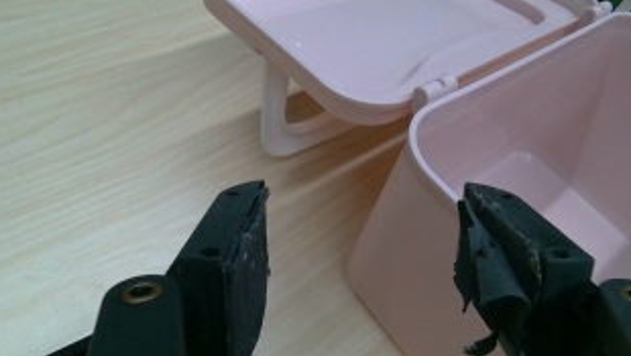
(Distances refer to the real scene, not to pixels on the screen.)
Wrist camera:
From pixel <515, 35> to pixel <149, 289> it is 26.3 cm.
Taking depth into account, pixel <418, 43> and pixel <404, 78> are 4.2 cm apart.
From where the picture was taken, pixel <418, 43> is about 26.5 cm away.
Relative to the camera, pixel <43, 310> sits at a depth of 22.8 cm.
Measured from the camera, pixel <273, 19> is 26.4 cm away.
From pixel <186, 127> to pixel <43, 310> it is 14.4 cm.
